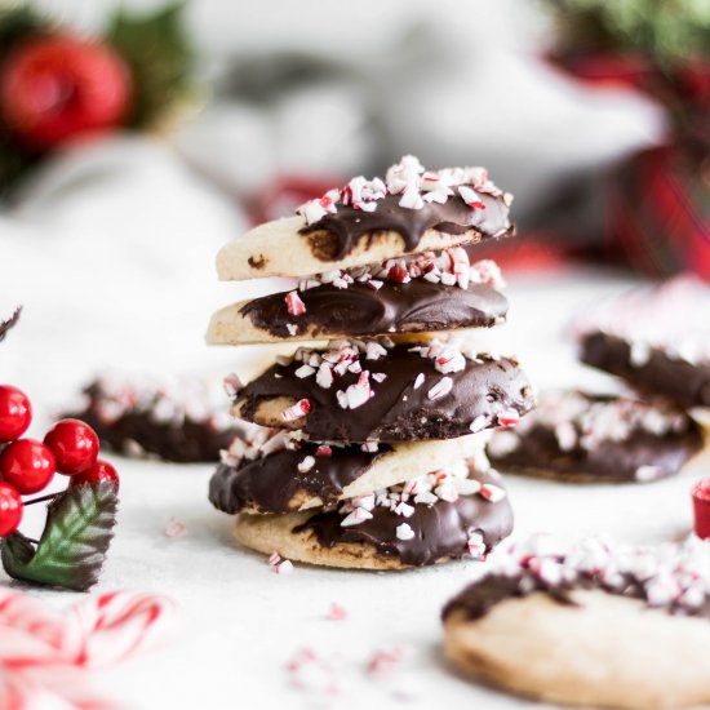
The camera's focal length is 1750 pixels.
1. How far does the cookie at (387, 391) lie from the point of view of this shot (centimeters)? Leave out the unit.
37.8
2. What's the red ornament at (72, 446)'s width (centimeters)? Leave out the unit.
1.2
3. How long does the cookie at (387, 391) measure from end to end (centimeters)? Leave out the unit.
6.4
